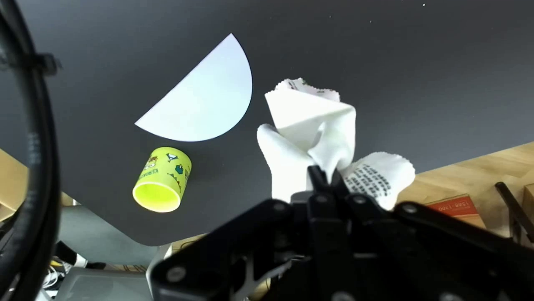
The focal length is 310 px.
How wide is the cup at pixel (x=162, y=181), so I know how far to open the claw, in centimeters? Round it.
About 8cm.
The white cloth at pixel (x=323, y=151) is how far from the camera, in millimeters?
Looks like 164mm.
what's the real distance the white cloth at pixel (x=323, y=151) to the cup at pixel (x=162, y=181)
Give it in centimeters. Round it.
Roughly 44cm in a straight line.
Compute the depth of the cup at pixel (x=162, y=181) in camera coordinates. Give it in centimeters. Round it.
Roughly 54cm.
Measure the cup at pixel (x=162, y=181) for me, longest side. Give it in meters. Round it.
Roughly 0.13m at its longest.
